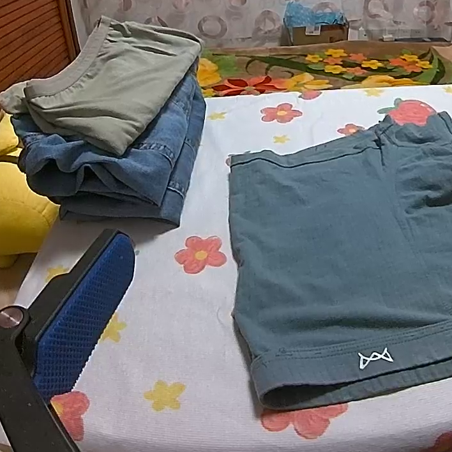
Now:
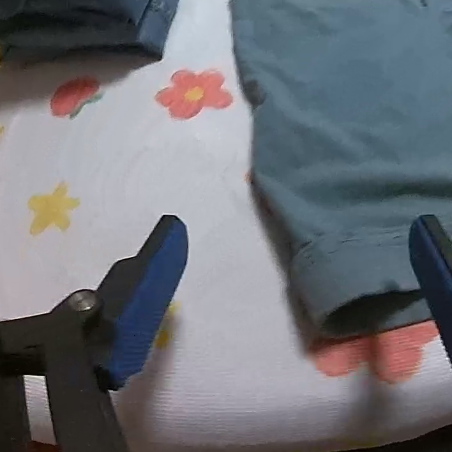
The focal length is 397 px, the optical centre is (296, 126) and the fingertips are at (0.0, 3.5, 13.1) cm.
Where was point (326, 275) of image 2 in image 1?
[264, 374]
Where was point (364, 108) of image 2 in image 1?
[316, 264]
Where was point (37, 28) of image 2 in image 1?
[88, 201]
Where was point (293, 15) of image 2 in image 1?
[274, 188]
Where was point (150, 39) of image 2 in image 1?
[170, 213]
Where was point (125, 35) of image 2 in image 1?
[151, 211]
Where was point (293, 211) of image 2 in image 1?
[253, 336]
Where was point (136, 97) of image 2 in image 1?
[161, 256]
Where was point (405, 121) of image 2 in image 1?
[344, 272]
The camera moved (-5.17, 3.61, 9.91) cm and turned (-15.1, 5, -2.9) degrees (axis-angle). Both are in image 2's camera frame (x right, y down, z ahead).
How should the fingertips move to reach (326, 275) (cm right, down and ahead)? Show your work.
In image 1: (264, 374)
Lens distortion: too large to triangulate
Estimated depth ≈ 12.9 cm
Right of the camera ≈ 1.0 cm
Down from the camera ≈ 5.1 cm
From the fingertips = (right, down, depth) - fingertips = (1.0, 5.1, 12.9) - (0.0, 3.5, 13.1) = (1.0, 1.6, -0.2) cm
Would closing now pinch that exact spot? maybe
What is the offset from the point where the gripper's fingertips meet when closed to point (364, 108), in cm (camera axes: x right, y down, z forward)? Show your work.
In image 1: (316, 264)
Lens distortion: small
Without the rotation = (316, 264) rotated by (15.1, -5, 2.9) degrees = (277, 154)
Shift in x = 277 - 364 = -87 px
Pixels from centre = 277 - 296 = -19 px
Depth = (focal length * move right - pixels from centre * move ahead) / shift = (397 * (-5.17) - (-19) * 9.91) / (-87) = (-2052.49 - (-188.29)) / (-87) = -1864.2 / (-87) = 21.4 cm
Right of the camera = (x - centre x) * depth / focal length = (364 - 296) * 21.4 / 397 = 3.7 cm
Down from the camera = (y - centre y) * depth / focal length = (108 - 126) * 21.4 / 397 = -1.0 cm
From the fingertips = (right, down, depth) - fingertips = (3.7, -1.0, 21.4) - (0.0, 3.5, 13.1) = (3.7, -4.5, 8.3) cm
Would closing now pinch that exact spot? no
